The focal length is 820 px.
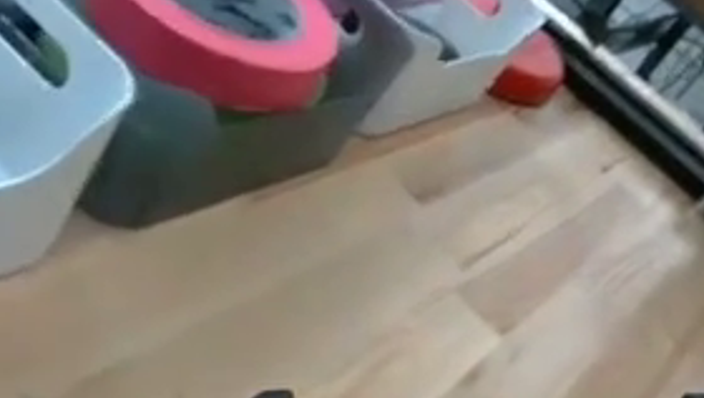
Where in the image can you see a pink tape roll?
(212, 6)

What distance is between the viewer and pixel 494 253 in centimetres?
49.5

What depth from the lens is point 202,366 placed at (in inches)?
12.85

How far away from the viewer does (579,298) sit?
50.4 cm

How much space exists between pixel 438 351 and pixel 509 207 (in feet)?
0.571

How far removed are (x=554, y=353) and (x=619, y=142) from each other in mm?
350

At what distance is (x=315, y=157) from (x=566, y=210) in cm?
22.3

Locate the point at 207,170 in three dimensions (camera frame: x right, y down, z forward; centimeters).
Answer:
(-6.3, -1.2, 36.9)

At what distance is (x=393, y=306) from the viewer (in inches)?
16.20

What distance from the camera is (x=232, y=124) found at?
14.33 inches

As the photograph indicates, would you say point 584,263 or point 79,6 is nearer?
point 79,6

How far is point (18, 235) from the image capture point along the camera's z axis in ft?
0.986

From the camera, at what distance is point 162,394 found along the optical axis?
1.007 feet

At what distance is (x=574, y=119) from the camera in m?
0.729

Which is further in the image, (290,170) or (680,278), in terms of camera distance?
(680,278)

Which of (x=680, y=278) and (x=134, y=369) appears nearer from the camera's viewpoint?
(x=134, y=369)

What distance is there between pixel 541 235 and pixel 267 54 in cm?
25.1

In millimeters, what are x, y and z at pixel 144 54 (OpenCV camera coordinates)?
(-85, -59, 354)
